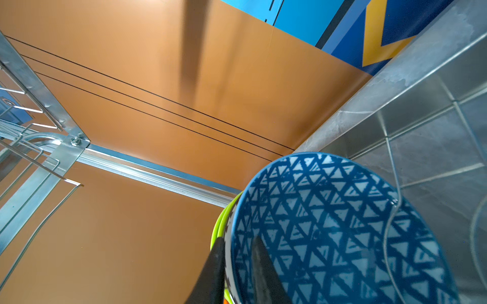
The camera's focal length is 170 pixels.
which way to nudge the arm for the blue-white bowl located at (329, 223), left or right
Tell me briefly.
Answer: Right, I think.
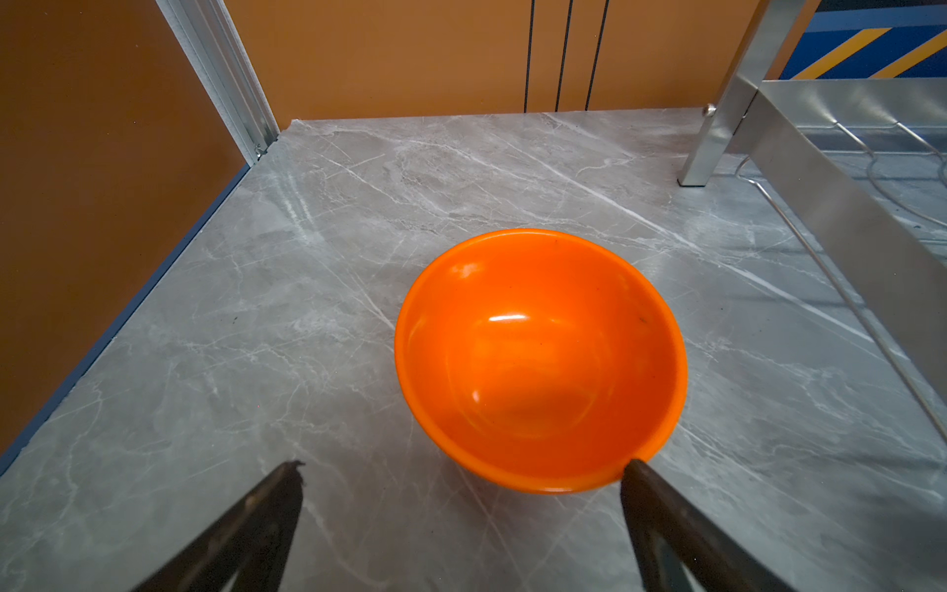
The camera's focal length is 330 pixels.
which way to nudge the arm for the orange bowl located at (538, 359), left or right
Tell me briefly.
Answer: Right, I think.
